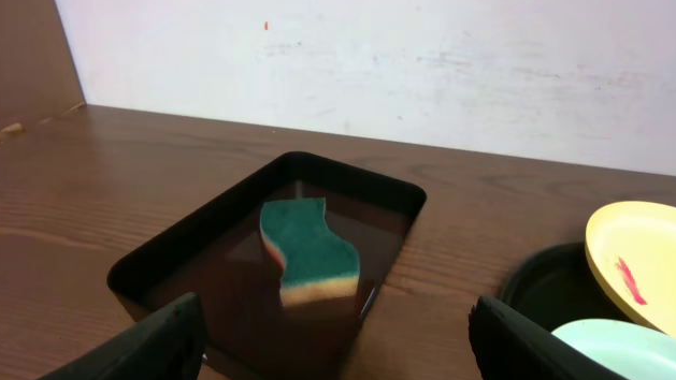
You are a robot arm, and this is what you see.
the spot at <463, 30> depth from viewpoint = 0.507 m
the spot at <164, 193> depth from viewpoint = 0.422 m
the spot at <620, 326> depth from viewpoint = 0.270 m
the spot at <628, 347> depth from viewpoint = 0.264 m
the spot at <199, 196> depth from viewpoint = 0.423 m
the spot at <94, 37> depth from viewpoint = 0.586 m
